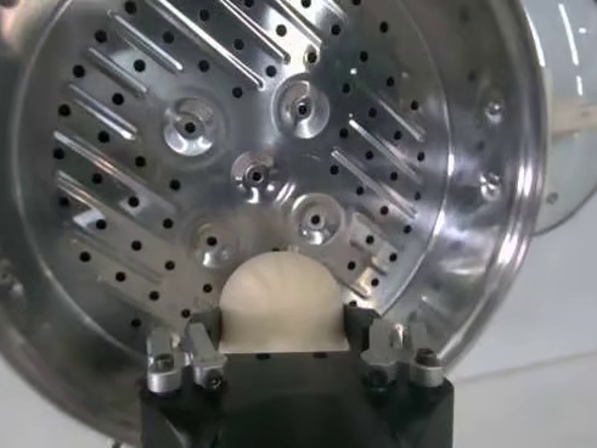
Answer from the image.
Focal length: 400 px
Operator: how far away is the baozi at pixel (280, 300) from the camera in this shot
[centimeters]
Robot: Its depth is about 22.6 centimeters.
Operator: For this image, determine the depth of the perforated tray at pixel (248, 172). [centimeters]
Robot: 25.8 centimeters, roughly.
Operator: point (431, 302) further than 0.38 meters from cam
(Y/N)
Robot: N
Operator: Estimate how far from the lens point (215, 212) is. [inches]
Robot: Estimated at 10.1 inches.
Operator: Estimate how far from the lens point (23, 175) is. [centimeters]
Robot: Somewhere near 21.6 centimeters.
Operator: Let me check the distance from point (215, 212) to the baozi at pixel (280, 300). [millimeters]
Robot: Best guess: 73 millimeters.
